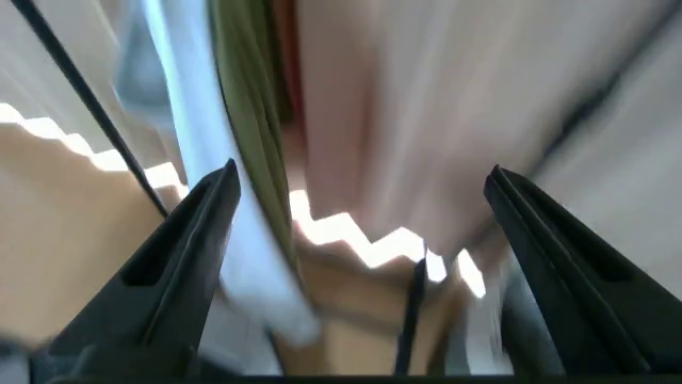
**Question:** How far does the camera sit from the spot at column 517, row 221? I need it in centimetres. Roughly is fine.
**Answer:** 15 cm

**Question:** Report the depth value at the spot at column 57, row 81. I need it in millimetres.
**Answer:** 888 mm

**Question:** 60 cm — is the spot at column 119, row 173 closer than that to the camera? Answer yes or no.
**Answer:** No

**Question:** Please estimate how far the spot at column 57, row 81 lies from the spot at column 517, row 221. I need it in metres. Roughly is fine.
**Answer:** 1.13 m

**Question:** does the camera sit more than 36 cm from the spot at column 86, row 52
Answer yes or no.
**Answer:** Yes

